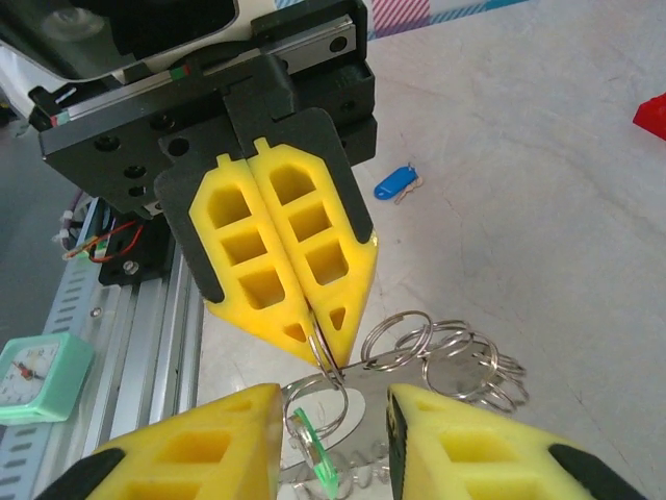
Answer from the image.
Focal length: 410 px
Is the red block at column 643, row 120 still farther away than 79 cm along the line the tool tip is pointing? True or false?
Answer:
false
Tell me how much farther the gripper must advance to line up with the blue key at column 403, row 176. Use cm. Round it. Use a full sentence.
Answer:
Along where the gripper points, the separation between its tips and the blue key at column 403, row 176 is 32 cm.
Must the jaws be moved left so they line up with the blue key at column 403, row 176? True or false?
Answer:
false
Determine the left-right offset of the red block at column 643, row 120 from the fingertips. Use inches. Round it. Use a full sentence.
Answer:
The lateral shift required before the jaws line up with the red block at column 643, row 120 is 11 in to the right.
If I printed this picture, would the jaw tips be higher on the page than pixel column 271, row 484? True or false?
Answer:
True.
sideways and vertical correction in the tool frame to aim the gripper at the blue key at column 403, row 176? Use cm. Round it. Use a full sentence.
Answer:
To center the blue key at column 403, row 176 on the tool axis, the gripper moves 7 cm to the right and 4 cm down.
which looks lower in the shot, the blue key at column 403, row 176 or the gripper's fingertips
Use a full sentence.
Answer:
The gripper's fingertips are lower in the shot.
